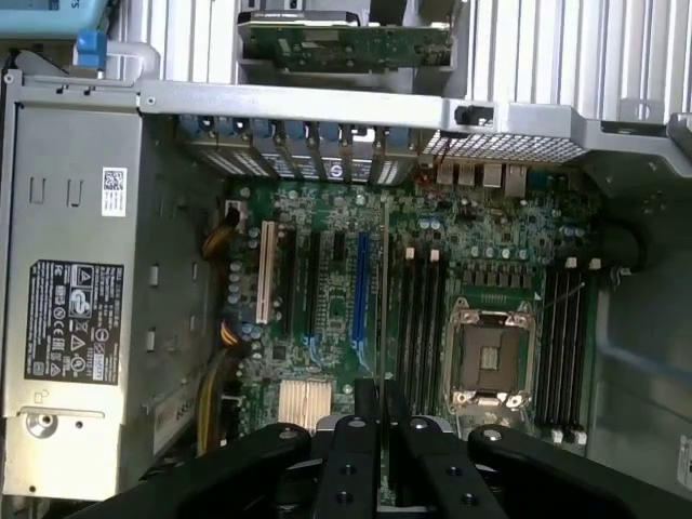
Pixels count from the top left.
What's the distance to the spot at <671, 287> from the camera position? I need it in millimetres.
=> around 294 mm
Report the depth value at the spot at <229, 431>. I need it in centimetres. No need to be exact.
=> around 36 cm
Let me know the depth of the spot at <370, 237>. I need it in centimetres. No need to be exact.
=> around 37 cm
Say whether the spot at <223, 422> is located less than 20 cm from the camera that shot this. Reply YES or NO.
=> NO
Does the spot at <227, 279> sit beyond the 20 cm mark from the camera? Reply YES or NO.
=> YES
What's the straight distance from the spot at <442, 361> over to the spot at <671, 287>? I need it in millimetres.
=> around 175 mm
